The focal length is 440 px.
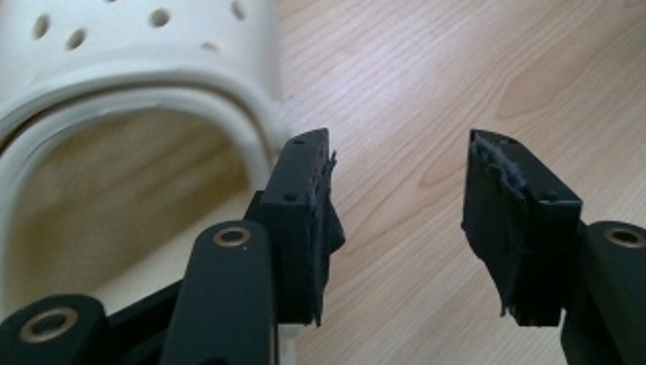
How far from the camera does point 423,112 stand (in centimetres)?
21.8

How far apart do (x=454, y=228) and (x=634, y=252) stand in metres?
0.141

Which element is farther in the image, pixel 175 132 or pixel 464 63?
pixel 464 63

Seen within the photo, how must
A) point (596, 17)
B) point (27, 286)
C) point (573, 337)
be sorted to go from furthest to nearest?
point (596, 17) > point (27, 286) > point (573, 337)

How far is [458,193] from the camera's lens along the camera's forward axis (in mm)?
209

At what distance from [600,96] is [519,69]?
0.051 meters

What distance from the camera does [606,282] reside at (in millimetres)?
61

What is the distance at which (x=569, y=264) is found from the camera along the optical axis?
7.5 centimetres

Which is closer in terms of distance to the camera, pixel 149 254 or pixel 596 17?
pixel 149 254

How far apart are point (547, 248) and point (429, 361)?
13.0 centimetres

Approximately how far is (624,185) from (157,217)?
0.759ft

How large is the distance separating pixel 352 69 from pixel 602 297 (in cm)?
17.5

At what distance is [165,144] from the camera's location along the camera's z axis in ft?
0.651

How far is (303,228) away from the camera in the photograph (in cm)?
7.8

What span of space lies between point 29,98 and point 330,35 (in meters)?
0.143

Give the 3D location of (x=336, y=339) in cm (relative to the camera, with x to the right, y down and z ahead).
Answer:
(0.6, 6.5, 18.6)

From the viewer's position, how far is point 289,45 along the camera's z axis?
0.717 ft

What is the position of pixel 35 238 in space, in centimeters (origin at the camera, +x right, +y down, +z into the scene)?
(-11.2, 2.2, 18.2)

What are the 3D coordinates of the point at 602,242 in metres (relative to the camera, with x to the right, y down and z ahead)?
(0.045, 0.010, 0.067)

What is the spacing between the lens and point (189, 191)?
19.4 cm

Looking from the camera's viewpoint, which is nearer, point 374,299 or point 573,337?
point 573,337

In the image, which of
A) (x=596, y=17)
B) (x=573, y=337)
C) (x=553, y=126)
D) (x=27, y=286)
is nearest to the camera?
(x=573, y=337)

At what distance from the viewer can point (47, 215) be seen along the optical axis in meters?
0.185
